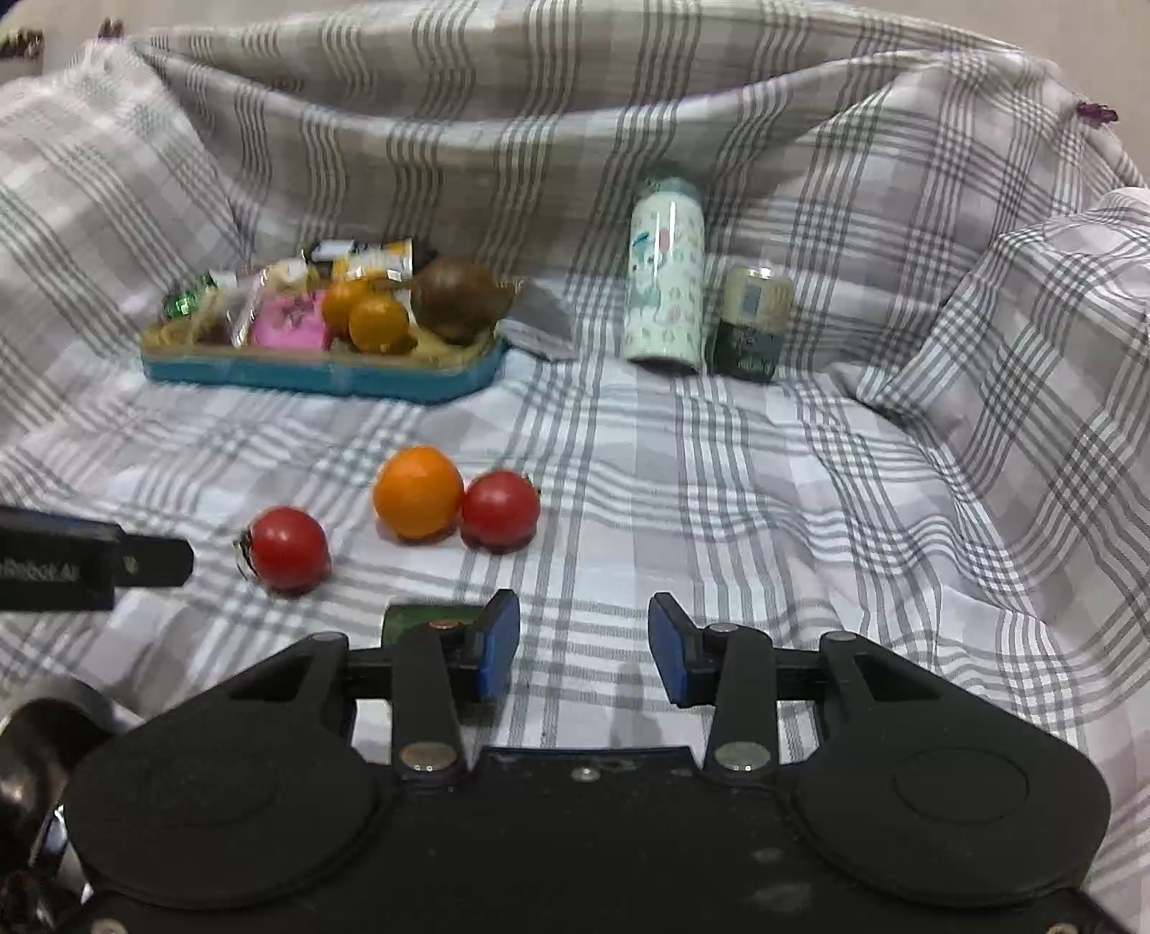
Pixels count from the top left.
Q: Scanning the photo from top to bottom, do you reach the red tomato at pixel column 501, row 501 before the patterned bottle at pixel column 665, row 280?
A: no
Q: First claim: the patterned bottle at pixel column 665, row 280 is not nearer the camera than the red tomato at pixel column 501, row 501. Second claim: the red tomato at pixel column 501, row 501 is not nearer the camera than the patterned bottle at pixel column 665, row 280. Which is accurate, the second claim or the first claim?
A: the first claim
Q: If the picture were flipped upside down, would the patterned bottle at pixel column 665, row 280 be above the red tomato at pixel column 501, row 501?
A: no
